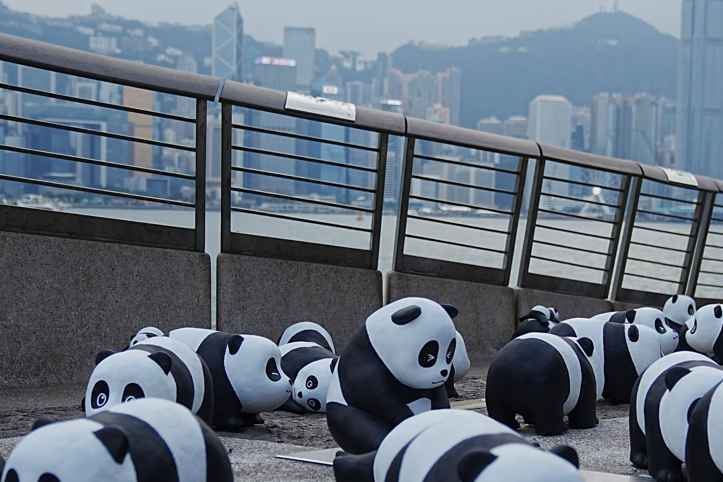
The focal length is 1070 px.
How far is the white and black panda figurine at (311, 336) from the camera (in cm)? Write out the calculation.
Opposite edges: (278, 343), (335, 350)
True size ≈ 35.2 cm
Apparent size = √((335 − 278)² + (350 − 343)²) = 57 px
Distance from the camera = focal length × true size / apparent size = 1070 × 35.2 / 57 = 660.8 cm
